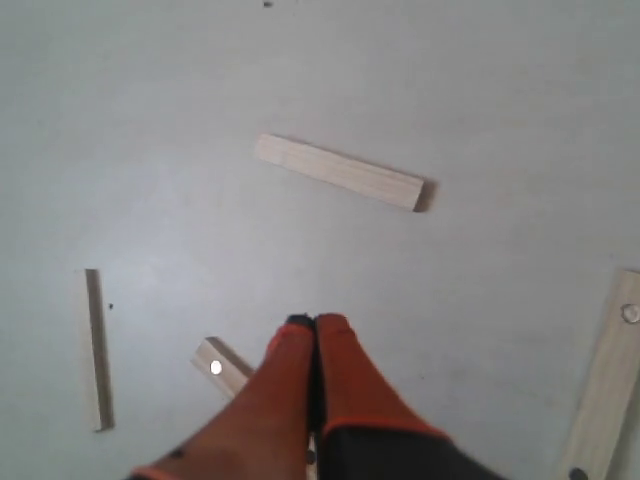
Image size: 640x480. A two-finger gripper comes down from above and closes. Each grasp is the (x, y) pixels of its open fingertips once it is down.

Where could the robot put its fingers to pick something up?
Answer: [[383, 223], [410, 156]]

